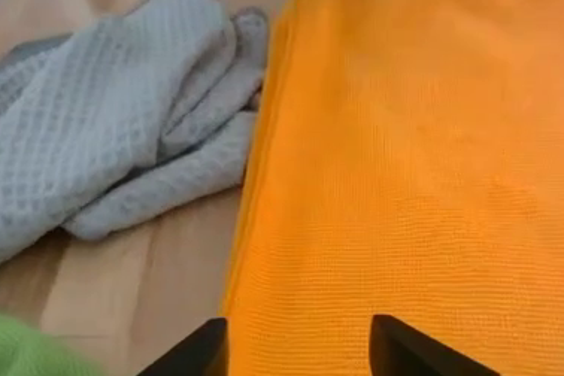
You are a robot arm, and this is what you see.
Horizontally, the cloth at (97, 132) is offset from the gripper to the left.
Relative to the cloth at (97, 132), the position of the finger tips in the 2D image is lower.
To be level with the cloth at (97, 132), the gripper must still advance 13.4 cm.
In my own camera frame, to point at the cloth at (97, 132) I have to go up.
